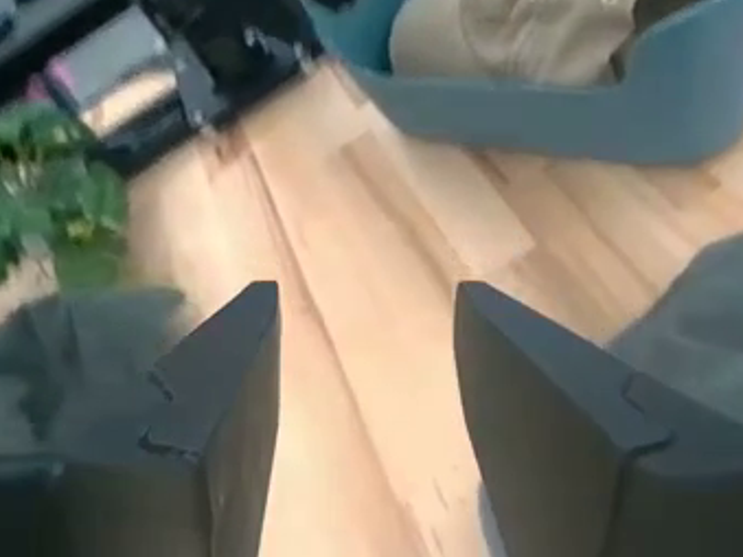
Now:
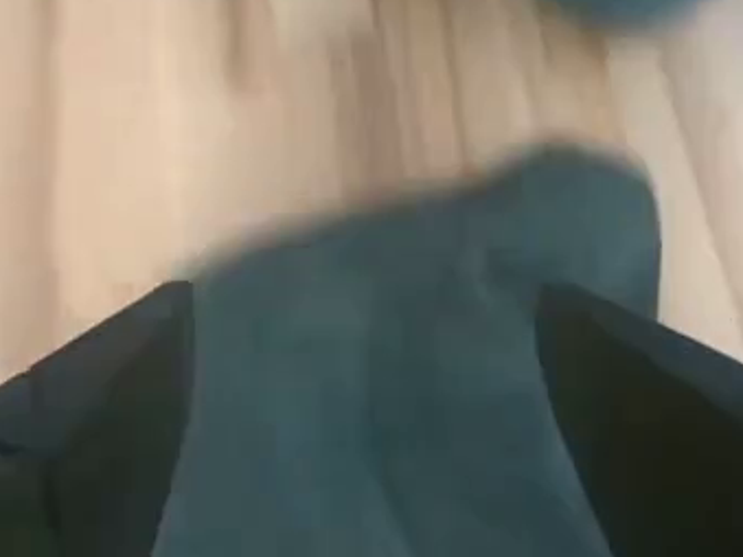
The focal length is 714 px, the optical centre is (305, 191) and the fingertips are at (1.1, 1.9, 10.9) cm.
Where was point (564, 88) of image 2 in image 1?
[696, 212]
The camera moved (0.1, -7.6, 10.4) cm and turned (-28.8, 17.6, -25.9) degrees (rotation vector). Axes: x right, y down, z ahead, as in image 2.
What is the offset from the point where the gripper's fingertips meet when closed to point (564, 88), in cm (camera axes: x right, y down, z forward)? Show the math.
In image 1: (696, 212)
Lens distortion: small
Corrected for the turn = (696, 212) rotated by (28.8, -17.6, 25.9) degrees = (497, -22)
Shift in y = -22 - 88 = -110 px
Pixels from centre = -22 - 191 = -213 px
Depth = (focal length * move down - pixels from centre * move ahead) / shift = (714 * (-7.6) - (-213) * 10.4) / (-110) = (-5426.4 - (-2215.2)) / (-110) = -3211.2 / (-110) = 29.2 cm
Right of the camera = (x - centre x) * depth / focal length = (564 - 305) * 29.2 / 714 = 10.6 cm
Down from the camera = (y - centre y) * depth / focal length = (88 - 191) * 29.2 / 714 = -4.2 cm
Offset = (right, down, depth) - fingertips = (10.6, -4.2, 29.2) - (1.1, 1.9, 10.9) = (9.5, -6.1, 18.3) cm
If I closed now, would that point be between the fingertips? no
